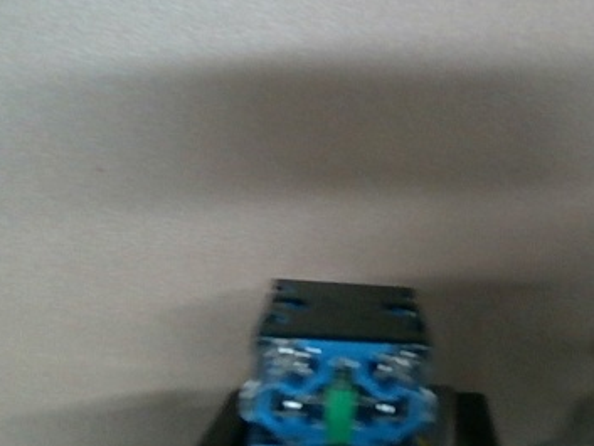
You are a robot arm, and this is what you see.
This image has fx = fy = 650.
Prompt: Find the distance between pixel [461, 312] and the camera. Tell me briefly.
Response: It's about 15.5 cm away.

Prompt: Please estimate how far pixel [461, 312] lies from pixel [194, 150]. Tell me briefly.
Response: About 7.3 cm, straight-line.

Prompt: Checking: how far is pixel [492, 295] from my camera right now? Tell me briefly.
Response: 15.3 cm.

Prompt: Compute the depth of pixel [310, 108] in camera coordinates. Tell me briefly.
Response: That's 14.2 cm.

Prompt: Depth estimate for pixel [581, 21], please. Tell me briefly.
Response: 13.3 cm from the camera.

